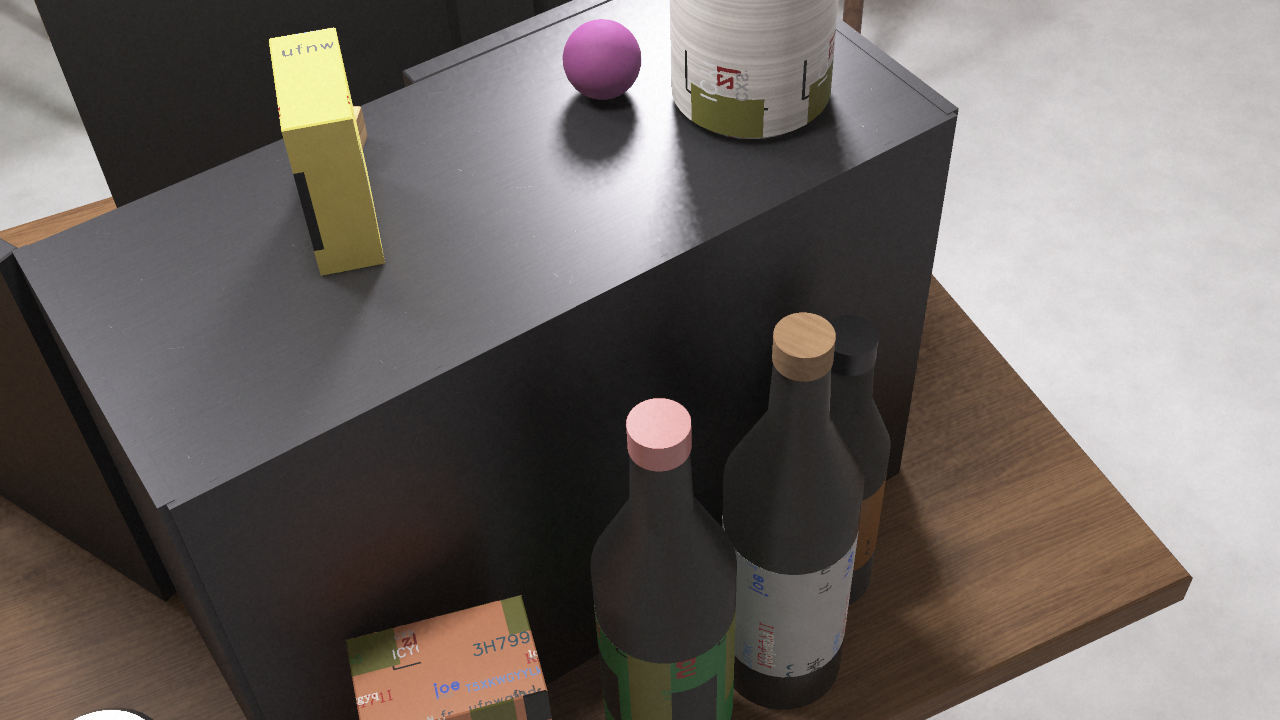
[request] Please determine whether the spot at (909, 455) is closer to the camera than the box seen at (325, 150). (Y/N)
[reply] N
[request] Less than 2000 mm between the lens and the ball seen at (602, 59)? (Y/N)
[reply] Y
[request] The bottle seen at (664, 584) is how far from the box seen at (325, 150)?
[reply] It comes to 265 mm.
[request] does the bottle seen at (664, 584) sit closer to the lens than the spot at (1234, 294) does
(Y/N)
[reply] Y
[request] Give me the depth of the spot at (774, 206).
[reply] Depth: 756 mm.
